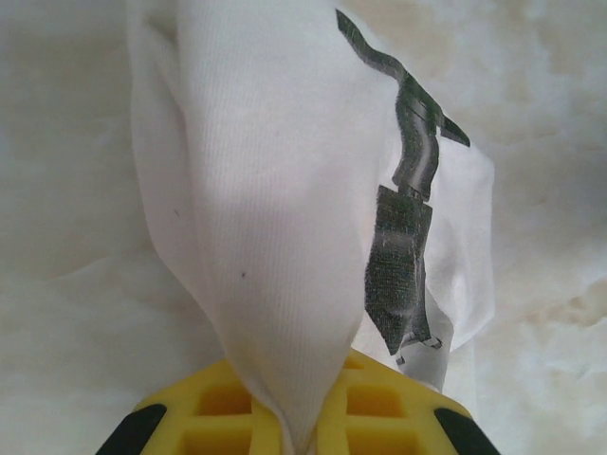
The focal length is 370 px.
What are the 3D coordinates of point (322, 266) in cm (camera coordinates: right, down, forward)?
(0.4, 0.6, 6.4)

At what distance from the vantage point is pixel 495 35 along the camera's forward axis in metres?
0.242

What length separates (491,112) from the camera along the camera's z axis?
0.771ft

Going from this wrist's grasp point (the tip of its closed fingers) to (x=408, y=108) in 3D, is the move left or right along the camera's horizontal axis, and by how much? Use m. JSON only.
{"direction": "right", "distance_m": 0.038}

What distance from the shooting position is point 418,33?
0.227 m

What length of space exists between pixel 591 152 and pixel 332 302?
0.281 metres

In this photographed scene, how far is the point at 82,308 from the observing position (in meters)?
0.166

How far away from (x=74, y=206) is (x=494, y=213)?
0.231m

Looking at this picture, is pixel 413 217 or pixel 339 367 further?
pixel 413 217

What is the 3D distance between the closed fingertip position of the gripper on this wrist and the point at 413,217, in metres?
0.067

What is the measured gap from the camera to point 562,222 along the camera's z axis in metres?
0.241

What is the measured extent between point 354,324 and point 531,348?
0.699 ft

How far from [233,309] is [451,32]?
0.246m

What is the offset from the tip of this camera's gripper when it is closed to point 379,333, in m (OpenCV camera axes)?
(0.025, -0.003, 0.021)

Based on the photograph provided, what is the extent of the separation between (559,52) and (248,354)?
307 mm

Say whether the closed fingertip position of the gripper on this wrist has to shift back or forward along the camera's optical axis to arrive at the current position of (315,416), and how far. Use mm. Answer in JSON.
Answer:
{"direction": "back", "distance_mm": 33}

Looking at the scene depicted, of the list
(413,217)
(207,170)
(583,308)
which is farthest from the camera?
(583,308)

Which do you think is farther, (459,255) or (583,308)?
(583,308)

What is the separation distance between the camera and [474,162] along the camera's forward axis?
0.183m

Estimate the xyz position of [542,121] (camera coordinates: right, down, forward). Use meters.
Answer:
(0.163, -0.072, 0.245)

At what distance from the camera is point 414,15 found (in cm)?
22.8

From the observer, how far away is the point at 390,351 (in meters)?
0.118

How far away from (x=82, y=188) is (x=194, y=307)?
76mm

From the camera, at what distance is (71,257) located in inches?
6.57

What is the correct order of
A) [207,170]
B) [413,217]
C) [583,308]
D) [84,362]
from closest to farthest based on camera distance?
[207,170] → [413,217] → [84,362] → [583,308]

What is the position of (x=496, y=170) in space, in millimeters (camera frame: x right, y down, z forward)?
(124, -38, 231)

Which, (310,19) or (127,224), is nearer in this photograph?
(310,19)
